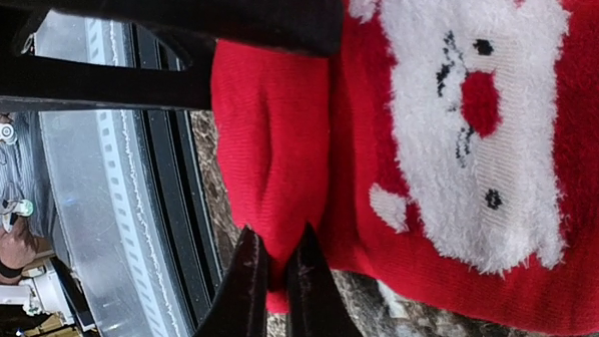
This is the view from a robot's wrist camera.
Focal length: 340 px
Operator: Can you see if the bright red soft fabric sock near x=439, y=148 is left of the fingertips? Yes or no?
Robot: no
